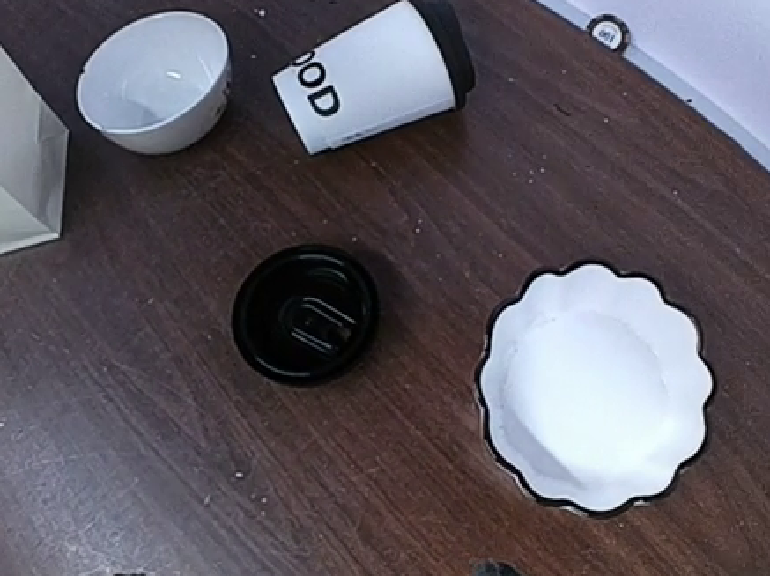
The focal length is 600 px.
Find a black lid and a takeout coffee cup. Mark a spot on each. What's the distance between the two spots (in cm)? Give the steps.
Black lid: pixel (305, 307), depth ≈ 36.9 cm
Takeout coffee cup: pixel (395, 69), depth ≈ 35.2 cm
Gap in the image plane ≈ 15.7 cm
Depth gap = 36.9 - 35.2 = 1.7 cm
Distance = sqrt(gap in the image plane^2 + depth gap^2) = sqrt(15.7^2 + 1.7^2) = 15.8 cm
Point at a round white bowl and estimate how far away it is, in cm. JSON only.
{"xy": [154, 87], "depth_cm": 44.8}
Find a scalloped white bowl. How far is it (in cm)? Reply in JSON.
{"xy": [592, 377], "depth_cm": 32.0}
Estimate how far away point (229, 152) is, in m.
0.436
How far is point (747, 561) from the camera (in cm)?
26.5
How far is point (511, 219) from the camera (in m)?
0.378
